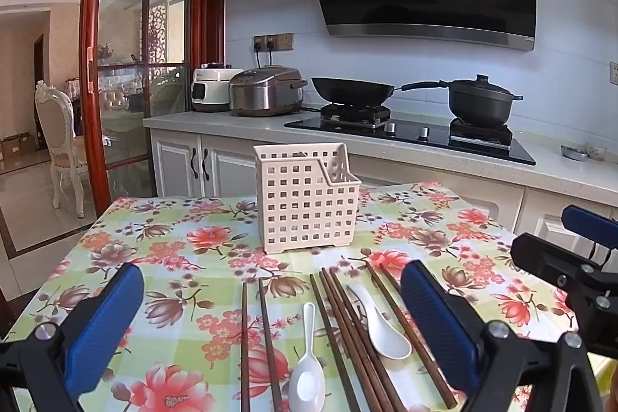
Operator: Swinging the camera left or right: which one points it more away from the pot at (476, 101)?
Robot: Left
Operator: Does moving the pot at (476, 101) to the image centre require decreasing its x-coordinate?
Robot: Yes
